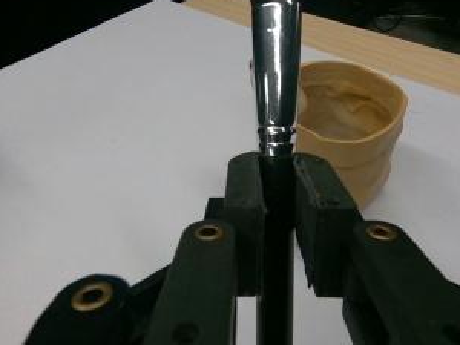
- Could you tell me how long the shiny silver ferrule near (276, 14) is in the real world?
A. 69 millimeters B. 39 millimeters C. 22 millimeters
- B.
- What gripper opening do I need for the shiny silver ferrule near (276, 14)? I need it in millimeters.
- 11 millimeters
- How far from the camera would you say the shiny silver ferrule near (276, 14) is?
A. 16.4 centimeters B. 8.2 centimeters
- B.
